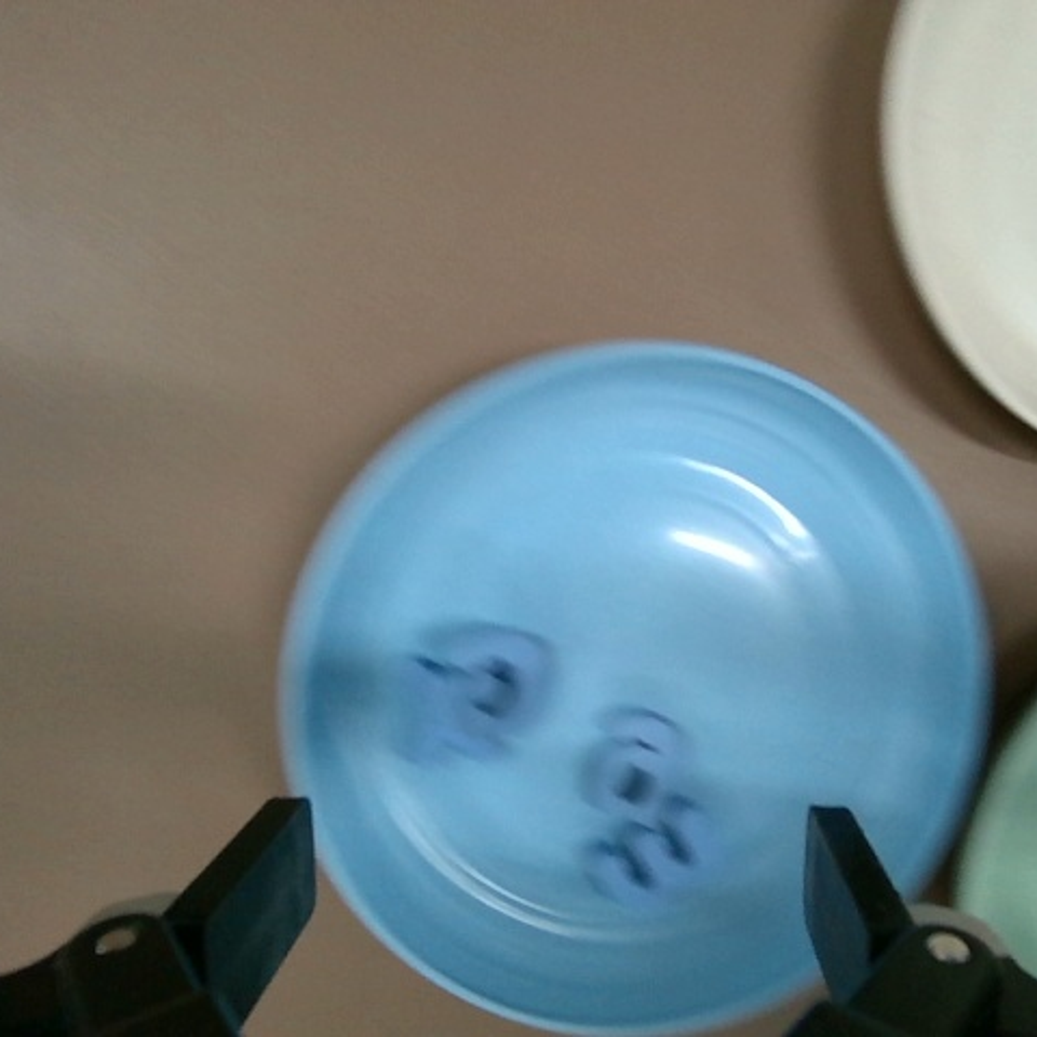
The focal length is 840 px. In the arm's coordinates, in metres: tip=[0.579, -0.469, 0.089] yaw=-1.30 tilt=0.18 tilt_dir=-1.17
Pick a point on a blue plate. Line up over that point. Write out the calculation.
Blue plate: at (729, 562)
Spot straight below the gripper: (527, 714)
Gap right in the image ≈ 0.064 m
Gap up in the image ≈ 0.044 m
Image right, in the arm's axes = (cos(yaw), sin(yaw)) = (cos(-1.30), sin(-1.30)) = (0.267, -0.964)
Image up, in the arm's axes = (-sin(yaw), cos(yaw)) = (0.964, 0.267)
Move = gap right × image right + gap up × image up = 0.064 × (0.267, -0.964) + 0.044 × (0.964, 0.267) = (0.060, -0.050) m
New position = tip + move = (0.579, -0.469) + (0.060, -0.050) = (0.639, -0.519) m
Length of the move = √(0.060² + (-0.050)²) = 0.078 m
Lined up before the move (within 0.02 m)? 0.078 ≥ 0.02, so no
